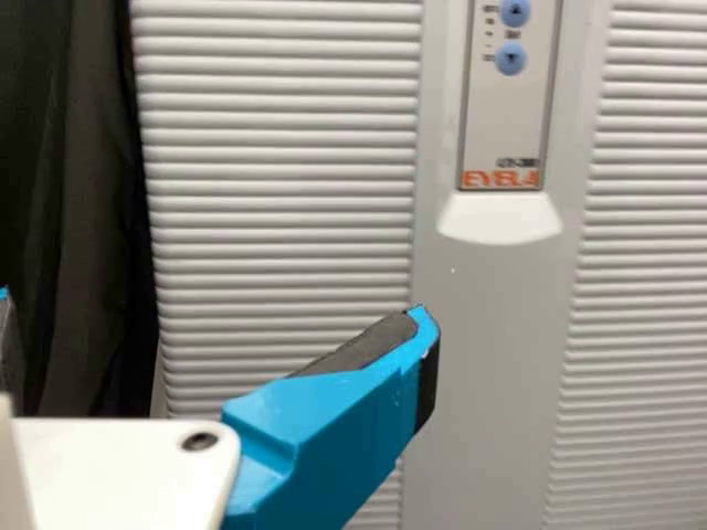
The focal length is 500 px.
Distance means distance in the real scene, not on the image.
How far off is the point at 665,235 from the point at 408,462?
6.89 inches

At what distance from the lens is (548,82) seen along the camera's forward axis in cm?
22.7

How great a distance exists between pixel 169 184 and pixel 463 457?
0.670 feet

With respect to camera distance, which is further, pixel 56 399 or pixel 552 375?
pixel 56 399

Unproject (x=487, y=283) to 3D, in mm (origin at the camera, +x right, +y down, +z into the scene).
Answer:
(68, 11, 245)

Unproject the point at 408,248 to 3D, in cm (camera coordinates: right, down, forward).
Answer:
(2.8, -0.6, 23.9)

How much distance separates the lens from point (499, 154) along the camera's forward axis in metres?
0.233

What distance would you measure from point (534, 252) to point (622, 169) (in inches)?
2.24

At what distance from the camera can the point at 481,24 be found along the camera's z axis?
0.220 m

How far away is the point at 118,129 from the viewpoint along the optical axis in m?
0.845

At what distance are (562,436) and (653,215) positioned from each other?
0.125 metres

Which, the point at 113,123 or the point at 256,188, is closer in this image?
the point at 256,188

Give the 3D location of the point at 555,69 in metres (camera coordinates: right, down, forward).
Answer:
(0.093, -0.087, 0.226)

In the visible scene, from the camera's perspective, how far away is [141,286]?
3.061 ft

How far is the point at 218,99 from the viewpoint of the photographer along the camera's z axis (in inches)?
8.65

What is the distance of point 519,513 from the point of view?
27.9 cm

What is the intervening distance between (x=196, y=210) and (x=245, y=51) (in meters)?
0.074

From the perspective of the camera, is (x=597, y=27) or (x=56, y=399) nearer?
(x=597, y=27)

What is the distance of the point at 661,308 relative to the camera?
0.259m

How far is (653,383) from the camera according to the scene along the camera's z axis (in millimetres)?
269
